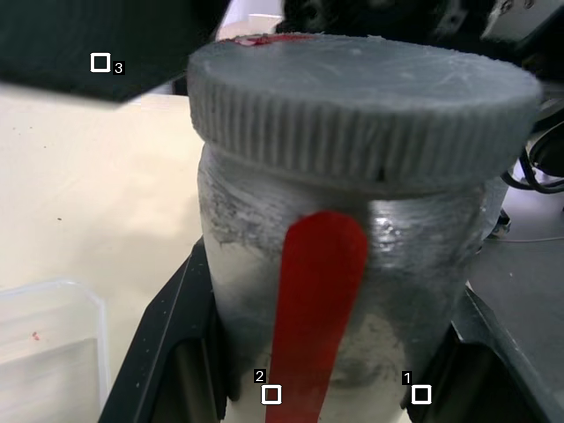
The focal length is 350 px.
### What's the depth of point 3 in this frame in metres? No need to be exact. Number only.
0.06

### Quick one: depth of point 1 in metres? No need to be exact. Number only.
0.07

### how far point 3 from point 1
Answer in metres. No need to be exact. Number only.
0.09

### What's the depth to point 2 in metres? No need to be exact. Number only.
0.06

